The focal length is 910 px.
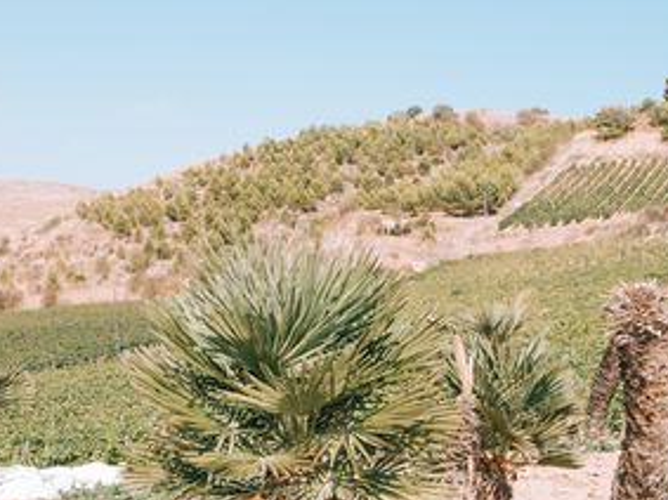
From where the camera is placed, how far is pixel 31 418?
948 inches

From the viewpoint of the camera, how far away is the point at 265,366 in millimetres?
4058

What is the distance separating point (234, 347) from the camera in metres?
4.06

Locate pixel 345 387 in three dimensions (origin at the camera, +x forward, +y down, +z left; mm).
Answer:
(4066, 619, -54)

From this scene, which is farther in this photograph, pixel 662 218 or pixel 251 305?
pixel 662 218

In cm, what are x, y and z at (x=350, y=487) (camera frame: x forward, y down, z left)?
(394, 103, -7)

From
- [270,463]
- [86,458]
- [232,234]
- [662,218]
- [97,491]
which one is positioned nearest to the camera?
[270,463]

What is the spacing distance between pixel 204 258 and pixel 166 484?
107cm

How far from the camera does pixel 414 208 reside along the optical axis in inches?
3033

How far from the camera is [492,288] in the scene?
153 feet

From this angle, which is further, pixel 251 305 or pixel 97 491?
pixel 97 491

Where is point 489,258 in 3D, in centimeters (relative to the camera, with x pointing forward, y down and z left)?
(6088, 58, -1045)

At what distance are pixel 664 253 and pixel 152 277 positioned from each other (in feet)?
127

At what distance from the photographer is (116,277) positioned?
72897 mm

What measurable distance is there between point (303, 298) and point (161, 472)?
1051 millimetres

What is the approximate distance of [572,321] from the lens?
96.6ft

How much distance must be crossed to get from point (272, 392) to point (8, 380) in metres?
7.05

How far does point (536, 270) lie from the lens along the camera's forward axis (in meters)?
50.5

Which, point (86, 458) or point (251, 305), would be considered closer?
point (251, 305)

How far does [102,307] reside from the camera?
59.0 meters

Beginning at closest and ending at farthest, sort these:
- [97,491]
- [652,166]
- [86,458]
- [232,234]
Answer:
1. [232,234]
2. [97,491]
3. [86,458]
4. [652,166]

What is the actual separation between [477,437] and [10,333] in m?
46.8

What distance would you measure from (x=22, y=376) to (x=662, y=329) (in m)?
8.13
